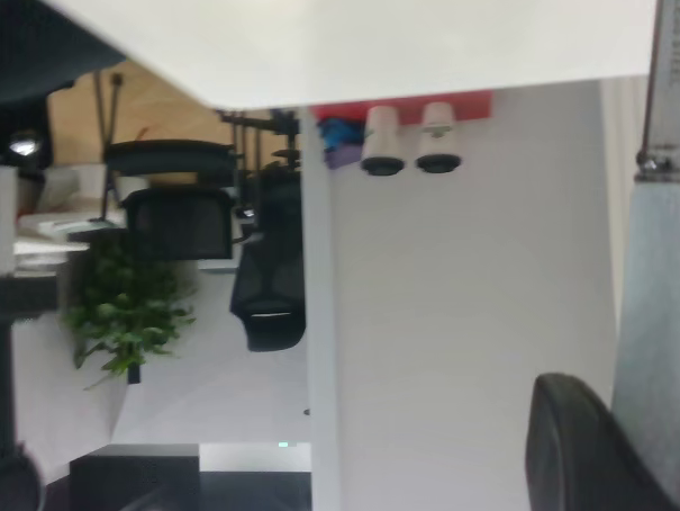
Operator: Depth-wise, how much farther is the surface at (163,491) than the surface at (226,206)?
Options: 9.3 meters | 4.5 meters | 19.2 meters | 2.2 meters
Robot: 2.2 meters
